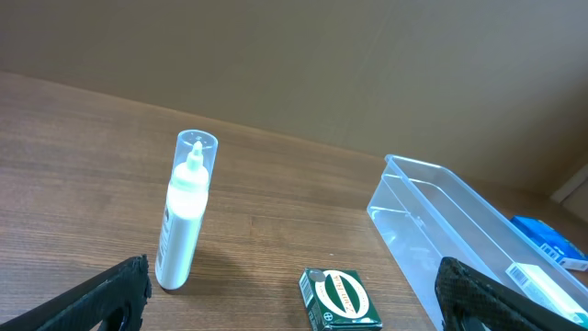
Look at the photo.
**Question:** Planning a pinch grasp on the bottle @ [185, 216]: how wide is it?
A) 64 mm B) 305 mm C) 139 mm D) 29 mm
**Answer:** D)

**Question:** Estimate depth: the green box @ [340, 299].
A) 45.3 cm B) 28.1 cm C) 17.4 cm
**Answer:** B)

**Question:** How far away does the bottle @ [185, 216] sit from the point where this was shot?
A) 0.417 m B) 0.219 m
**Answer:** B)

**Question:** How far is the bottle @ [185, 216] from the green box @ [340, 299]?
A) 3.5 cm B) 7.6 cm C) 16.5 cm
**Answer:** C)

